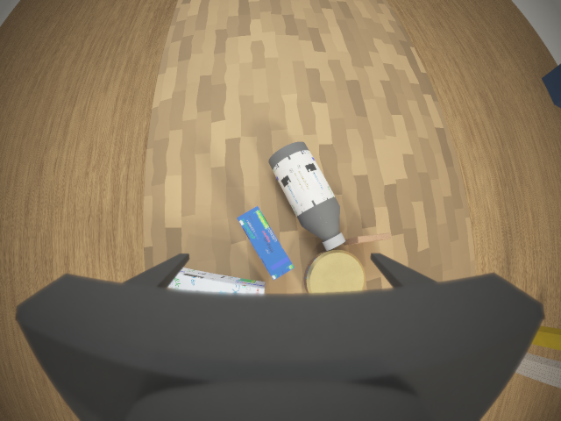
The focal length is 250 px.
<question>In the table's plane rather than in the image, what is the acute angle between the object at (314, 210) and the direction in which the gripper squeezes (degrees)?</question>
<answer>63</answer>
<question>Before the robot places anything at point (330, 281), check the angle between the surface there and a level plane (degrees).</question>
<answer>0</answer>
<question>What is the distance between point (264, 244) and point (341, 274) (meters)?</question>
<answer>0.136</answer>
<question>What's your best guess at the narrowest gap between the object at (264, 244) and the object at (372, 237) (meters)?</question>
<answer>0.091</answer>
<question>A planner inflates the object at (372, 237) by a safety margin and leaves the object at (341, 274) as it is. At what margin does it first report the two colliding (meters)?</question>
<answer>0.011</answer>
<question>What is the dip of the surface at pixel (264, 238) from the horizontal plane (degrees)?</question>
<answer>0</answer>
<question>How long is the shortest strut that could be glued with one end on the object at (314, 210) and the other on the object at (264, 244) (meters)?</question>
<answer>0.043</answer>
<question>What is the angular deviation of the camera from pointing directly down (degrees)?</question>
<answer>11</answer>
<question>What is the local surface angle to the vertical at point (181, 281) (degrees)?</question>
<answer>90</answer>
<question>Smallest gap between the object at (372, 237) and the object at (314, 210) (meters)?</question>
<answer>0.006</answer>
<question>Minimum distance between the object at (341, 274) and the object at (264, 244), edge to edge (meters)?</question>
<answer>0.029</answer>
